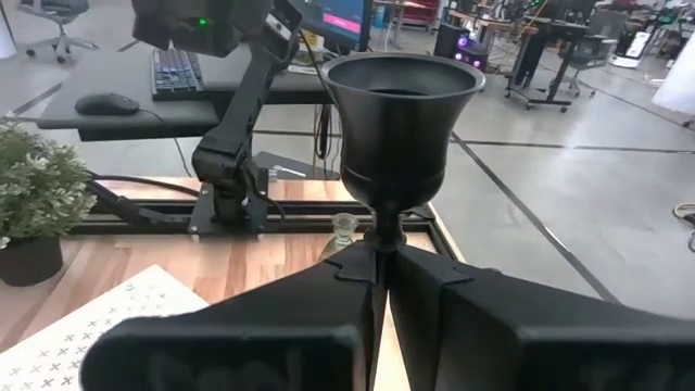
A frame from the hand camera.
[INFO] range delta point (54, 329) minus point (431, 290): 0.2 m
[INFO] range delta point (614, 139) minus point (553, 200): 1.3 m
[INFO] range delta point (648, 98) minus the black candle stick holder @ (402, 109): 4.7 m
